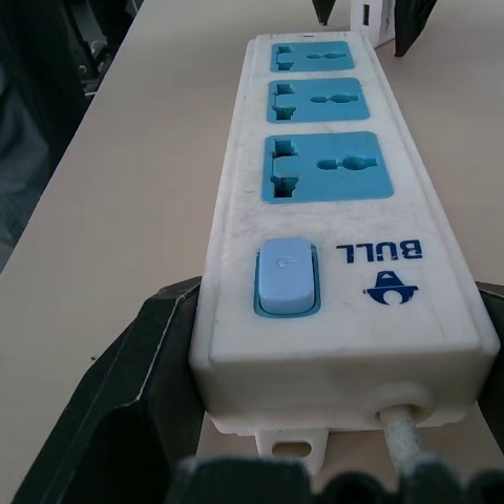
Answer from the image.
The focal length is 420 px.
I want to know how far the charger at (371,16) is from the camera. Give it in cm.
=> 25.6 cm
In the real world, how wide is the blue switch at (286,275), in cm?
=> 1.1 cm
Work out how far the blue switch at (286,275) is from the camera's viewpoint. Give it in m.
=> 0.078 m
